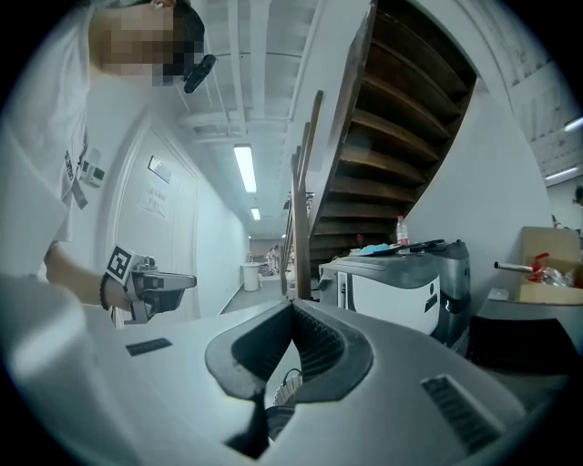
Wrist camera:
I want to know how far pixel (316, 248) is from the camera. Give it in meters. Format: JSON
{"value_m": 1.856}
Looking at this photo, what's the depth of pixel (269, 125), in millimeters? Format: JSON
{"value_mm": 1357}
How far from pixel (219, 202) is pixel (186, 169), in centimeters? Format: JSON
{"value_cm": 109.9}
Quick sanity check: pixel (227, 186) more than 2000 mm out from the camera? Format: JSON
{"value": true}
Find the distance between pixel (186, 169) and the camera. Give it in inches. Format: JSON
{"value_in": 46.2}
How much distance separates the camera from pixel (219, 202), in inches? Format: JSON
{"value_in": 88.6}
